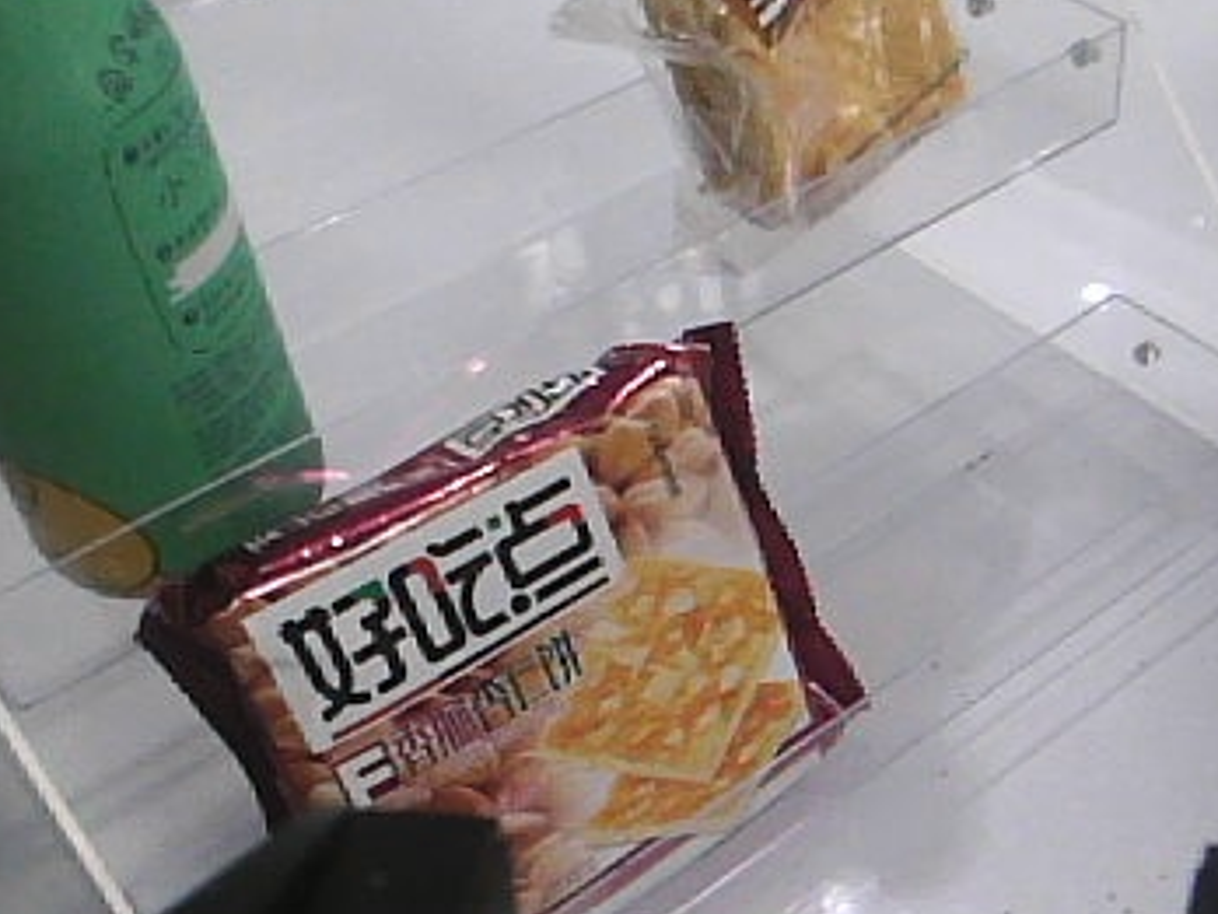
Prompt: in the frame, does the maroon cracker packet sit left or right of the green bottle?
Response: right

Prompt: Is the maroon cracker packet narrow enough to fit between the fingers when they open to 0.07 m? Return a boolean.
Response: false

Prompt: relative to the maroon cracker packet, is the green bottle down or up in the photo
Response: up

